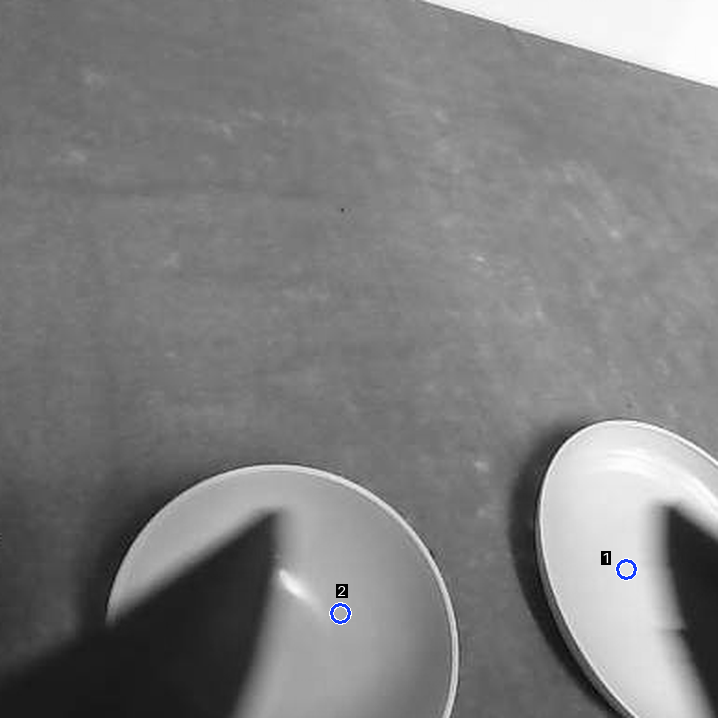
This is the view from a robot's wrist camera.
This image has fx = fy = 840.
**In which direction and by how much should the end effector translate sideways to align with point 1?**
right by 0.086 m

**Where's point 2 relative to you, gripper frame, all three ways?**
left by 0.060 m, down by 0.176 m, forward by 0.197 m

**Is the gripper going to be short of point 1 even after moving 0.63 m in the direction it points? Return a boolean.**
false

